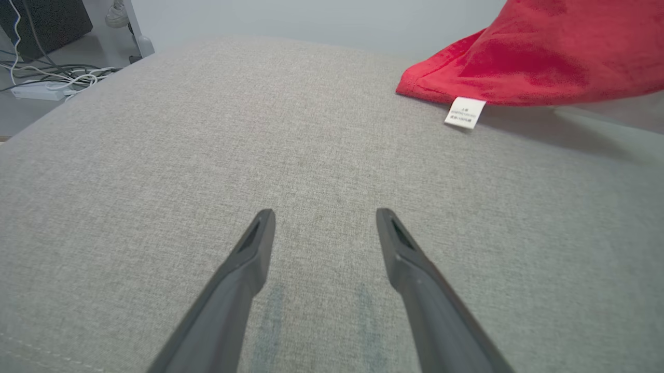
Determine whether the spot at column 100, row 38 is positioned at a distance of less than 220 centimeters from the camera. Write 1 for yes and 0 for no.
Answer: 1
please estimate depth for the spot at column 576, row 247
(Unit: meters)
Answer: 0.16
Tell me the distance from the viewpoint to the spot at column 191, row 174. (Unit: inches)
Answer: 7
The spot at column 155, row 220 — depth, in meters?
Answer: 0.15
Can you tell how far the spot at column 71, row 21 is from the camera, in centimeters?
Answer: 119
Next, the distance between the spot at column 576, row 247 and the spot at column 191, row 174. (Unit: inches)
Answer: 10
